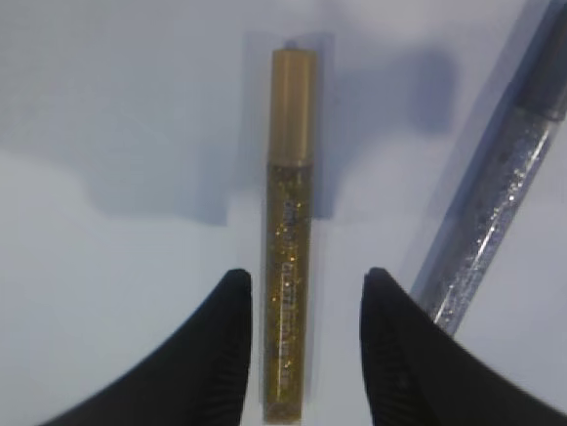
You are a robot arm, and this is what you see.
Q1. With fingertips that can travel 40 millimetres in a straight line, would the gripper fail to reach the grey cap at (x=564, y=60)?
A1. yes

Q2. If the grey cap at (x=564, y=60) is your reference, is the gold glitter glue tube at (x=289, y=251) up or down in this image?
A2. down

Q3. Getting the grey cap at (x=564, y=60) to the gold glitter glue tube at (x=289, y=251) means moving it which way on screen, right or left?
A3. left

